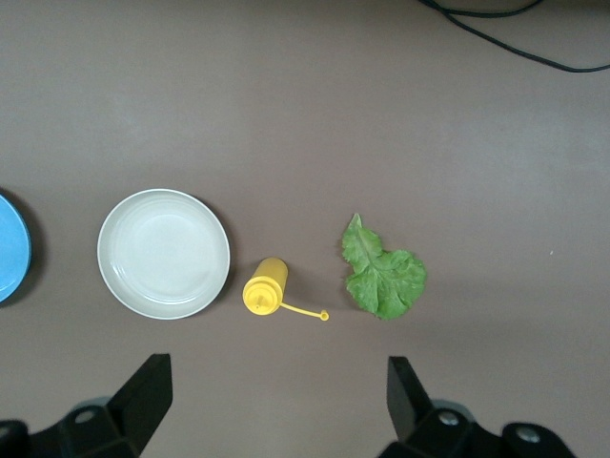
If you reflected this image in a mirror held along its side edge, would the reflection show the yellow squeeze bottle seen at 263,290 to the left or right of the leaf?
right
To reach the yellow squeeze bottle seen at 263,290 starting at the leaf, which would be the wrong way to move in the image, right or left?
right
